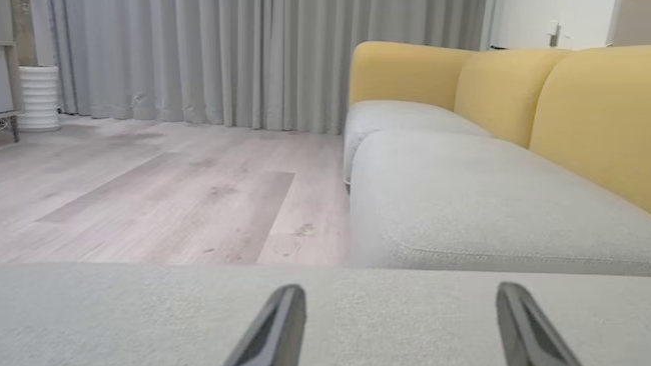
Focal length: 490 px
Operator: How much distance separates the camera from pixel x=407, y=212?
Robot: Roughly 0.76 metres
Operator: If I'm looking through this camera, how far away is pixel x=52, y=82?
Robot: Roughly 3.14 metres
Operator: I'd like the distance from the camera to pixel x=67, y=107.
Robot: Roughly 3.89 metres
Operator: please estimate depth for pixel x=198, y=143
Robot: Roughly 3.09 metres
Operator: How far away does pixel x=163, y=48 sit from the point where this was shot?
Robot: Roughly 3.76 metres
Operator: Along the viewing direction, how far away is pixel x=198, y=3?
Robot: Roughly 3.68 metres
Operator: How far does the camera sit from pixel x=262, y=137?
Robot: Roughly 3.46 metres
